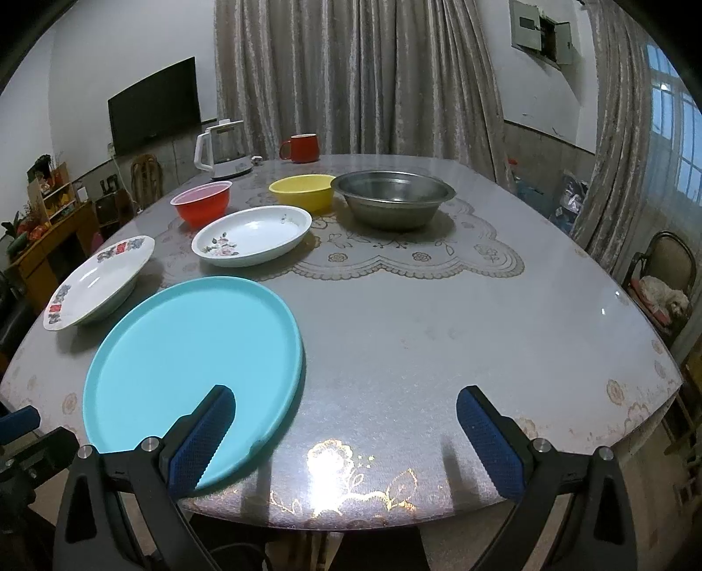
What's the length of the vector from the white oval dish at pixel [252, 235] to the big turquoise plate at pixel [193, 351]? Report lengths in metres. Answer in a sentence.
The straight-line distance between the white oval dish at pixel [252, 235] and the big turquoise plate at pixel [193, 351] is 0.202 m.
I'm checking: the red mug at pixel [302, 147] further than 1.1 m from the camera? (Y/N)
N
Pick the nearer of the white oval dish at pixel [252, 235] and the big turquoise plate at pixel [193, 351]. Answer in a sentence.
Of the big turquoise plate at pixel [193, 351] and the white oval dish at pixel [252, 235], the one nearer the lens is the big turquoise plate.
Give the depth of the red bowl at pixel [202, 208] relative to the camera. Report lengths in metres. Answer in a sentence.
Measured from the camera, the red bowl at pixel [202, 208] is 0.369 m away.
